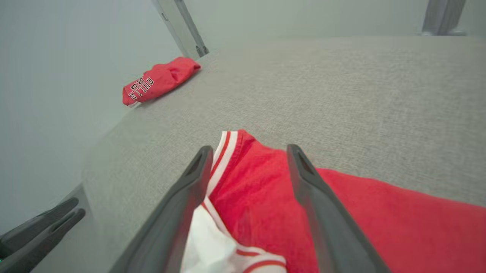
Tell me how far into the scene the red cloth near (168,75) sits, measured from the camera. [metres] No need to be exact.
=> Approx. 0.41 metres
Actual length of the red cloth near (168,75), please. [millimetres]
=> Approx. 195 millimetres
